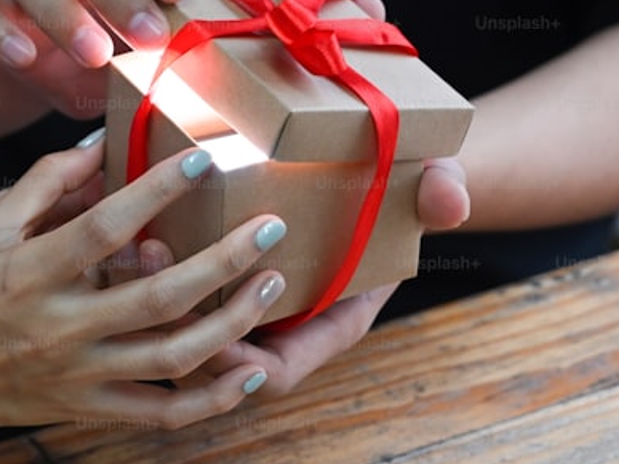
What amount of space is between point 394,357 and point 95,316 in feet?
0.76

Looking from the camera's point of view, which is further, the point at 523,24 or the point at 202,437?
the point at 523,24

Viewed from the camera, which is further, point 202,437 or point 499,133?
point 499,133

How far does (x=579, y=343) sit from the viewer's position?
0.99 m

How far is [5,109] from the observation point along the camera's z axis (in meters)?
1.25

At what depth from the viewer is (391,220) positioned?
94 cm

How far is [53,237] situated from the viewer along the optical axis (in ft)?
2.68

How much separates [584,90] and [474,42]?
0.67 feet

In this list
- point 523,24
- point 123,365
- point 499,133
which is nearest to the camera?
point 123,365

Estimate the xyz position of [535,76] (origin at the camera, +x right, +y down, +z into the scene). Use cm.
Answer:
(19, -13, 129)

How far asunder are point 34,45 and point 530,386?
0.42 metres

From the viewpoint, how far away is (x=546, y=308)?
101 centimetres

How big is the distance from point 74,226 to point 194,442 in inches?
6.8

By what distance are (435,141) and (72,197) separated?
246 mm

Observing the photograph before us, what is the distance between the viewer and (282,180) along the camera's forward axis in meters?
0.86

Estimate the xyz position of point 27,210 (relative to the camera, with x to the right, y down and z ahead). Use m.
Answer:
(-0.17, -0.01, 0.89)

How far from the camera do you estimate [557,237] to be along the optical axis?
58.6 inches

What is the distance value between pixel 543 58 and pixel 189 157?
29.6 inches

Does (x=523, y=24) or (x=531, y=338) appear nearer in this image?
(x=531, y=338)

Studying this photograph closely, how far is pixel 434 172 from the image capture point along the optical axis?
92 centimetres

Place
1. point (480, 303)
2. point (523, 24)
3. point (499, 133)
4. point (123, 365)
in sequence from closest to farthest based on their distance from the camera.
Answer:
point (123, 365) → point (480, 303) → point (499, 133) → point (523, 24)

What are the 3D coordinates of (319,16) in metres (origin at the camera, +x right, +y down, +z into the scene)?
(0.01, -0.13, 0.94)

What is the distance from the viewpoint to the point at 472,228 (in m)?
1.26
